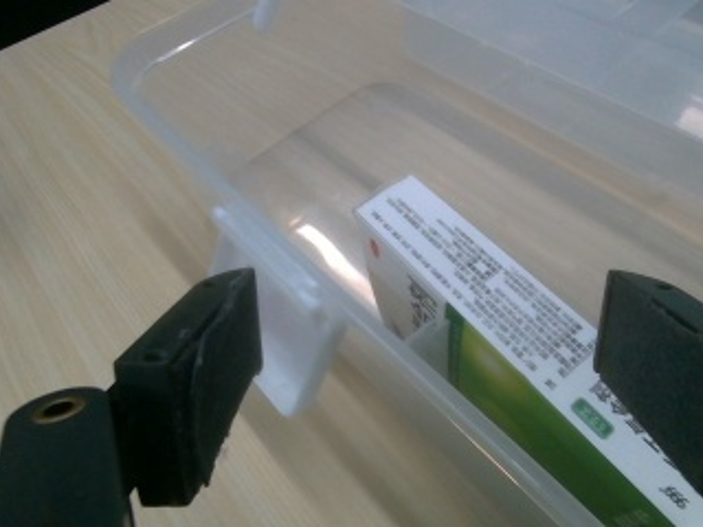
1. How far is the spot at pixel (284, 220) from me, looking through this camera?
The spot at pixel (284, 220) lies at roughly 303 mm from the camera.
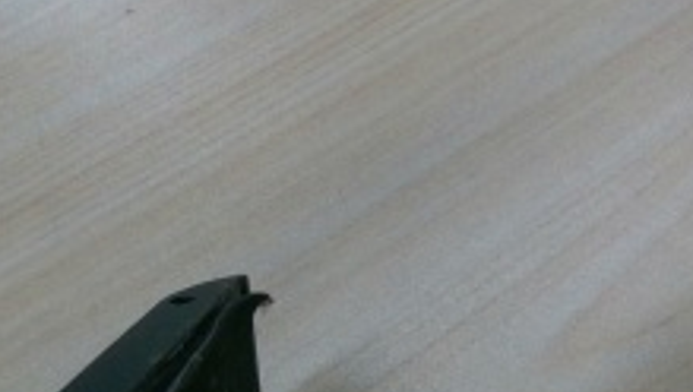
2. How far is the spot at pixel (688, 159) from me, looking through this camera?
The spot at pixel (688, 159) lies at roughly 126 mm from the camera.
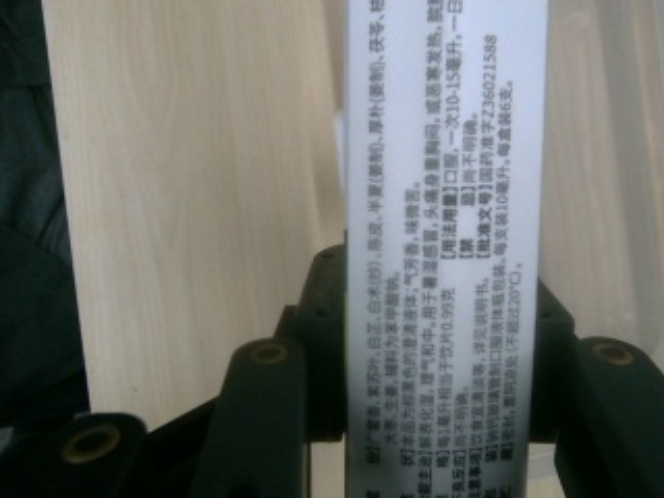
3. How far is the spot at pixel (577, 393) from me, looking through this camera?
The spot at pixel (577, 393) lies at roughly 64 mm from the camera.
